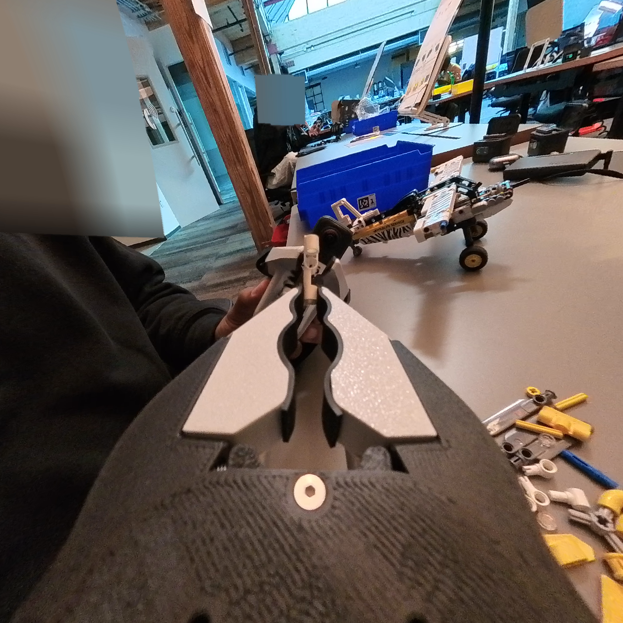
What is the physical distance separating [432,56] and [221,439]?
151.3 centimetres

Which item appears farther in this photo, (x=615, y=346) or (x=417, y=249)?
(x=417, y=249)

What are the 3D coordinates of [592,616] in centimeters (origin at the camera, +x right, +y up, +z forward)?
(4.3, -4.7, 4.0)

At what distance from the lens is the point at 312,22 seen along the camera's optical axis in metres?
4.876

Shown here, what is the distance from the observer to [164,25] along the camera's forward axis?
4211 mm

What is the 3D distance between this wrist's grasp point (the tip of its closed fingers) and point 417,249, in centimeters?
31.8

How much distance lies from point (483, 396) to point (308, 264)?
0.173 metres

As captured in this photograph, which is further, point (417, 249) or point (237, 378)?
point (417, 249)

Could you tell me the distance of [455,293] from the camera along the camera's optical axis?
30.6cm

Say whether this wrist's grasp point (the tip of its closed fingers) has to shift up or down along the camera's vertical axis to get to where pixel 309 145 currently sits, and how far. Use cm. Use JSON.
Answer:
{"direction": "up", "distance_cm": 139.1}

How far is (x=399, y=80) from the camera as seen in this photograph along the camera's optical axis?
4919mm

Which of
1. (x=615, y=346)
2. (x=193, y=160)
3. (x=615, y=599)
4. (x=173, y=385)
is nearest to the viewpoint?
(x=173, y=385)

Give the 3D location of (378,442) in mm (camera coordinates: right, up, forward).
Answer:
(16, -32, 64)

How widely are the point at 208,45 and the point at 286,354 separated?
2.103m

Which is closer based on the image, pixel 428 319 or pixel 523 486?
pixel 523 486

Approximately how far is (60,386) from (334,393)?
0.839ft

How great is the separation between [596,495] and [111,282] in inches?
16.79

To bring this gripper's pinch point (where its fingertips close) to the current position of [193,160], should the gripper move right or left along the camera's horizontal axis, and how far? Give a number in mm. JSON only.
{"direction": "left", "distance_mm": 2016}

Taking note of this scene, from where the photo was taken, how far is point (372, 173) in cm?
53.1

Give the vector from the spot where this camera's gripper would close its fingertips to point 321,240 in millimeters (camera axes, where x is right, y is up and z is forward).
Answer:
(11, 66, 142)

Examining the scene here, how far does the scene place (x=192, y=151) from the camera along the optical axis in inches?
175.03

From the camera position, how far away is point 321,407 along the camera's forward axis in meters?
0.229

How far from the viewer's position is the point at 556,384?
196 mm

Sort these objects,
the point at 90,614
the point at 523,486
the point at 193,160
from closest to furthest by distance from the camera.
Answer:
the point at 90,614 < the point at 523,486 < the point at 193,160

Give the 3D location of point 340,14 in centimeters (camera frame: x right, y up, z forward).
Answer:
(52.9, 541.3, 475.7)

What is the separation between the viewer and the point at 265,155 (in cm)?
228.8

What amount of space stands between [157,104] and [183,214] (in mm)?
1596
